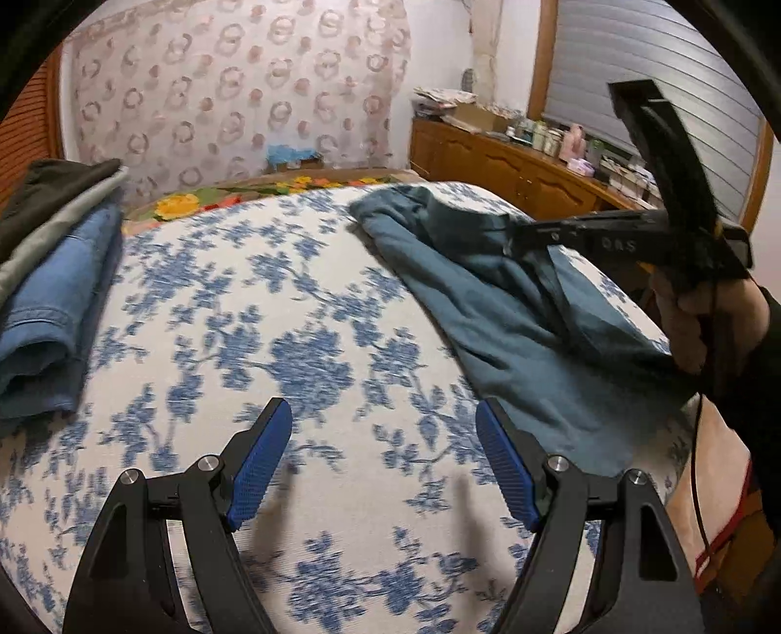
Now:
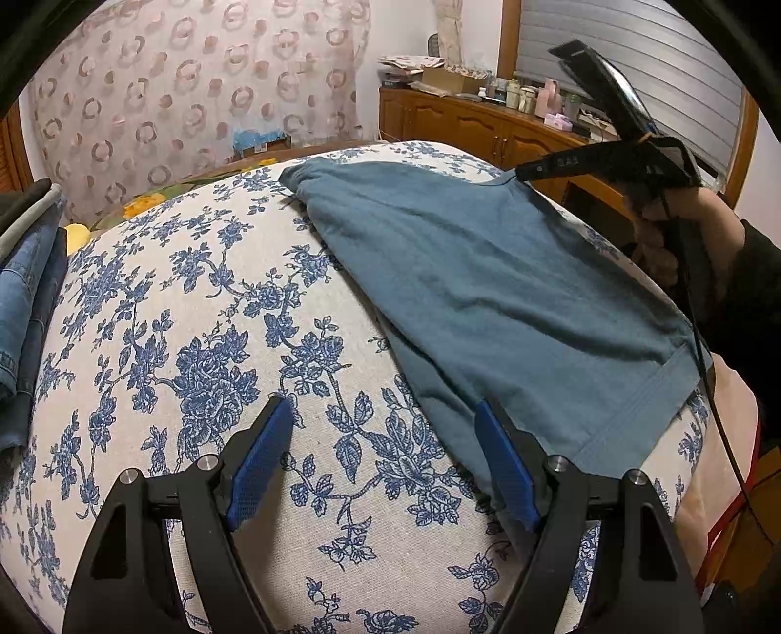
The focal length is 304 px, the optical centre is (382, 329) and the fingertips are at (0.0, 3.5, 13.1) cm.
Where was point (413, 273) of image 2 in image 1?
[472, 302]
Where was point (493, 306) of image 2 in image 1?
[529, 337]
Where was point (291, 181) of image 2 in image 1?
[360, 211]
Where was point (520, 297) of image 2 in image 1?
[550, 333]
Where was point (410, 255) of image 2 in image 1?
[469, 288]
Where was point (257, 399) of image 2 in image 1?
[351, 386]
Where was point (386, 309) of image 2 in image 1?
[448, 330]
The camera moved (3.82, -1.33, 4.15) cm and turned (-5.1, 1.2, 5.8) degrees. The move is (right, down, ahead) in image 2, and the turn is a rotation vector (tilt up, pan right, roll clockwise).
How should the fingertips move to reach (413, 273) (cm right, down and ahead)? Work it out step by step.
Same point in image 1: (472, 302)
Lens distortion: small
Corrected for the turn = (472, 302) rotated by (5.1, -1.2, -5.8) degrees = (462, 266)
Parallax in x = 462 - 413 = 49 px
Pixels from centre = 462 - 382 = 80 px
Depth = (focal length * move right - pixels from centre * move ahead) / parallax = (304 * 3.82 - 80 * 4.15) / 49 = (1161.28 - 332) / 49 = 829.28 / 49 = 16.9 cm
Right of the camera = (x - centre x) * depth / focal length = (413 - 382) * 16.9 / 304 = 1.7 cm
Down from the camera = (y - centre y) * depth / focal length = (273 - 329) * 16.9 / 304 = -3.1 cm
Offset = (right, down, depth) - fingertips = (1.7, -3.1, 16.9) - (0.0, 3.5, 13.1) = (1.7, -6.6, 3.8) cm
Between the fingers? no
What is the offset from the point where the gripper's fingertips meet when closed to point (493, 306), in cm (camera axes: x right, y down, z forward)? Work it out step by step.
Same point in image 1: (529, 337)
Lens distortion: too large to triangulate
Depth by eye ≈ 15.6 cm
Right of the camera ≈ 6.0 cm
Down from the camera ≈ -1.3 cm
Offset = (right, down, depth) - fingertips = (6.0, -1.3, 15.6) - (0.0, 3.5, 13.1) = (6.0, -4.8, 2.5) cm
Between the fingers? no
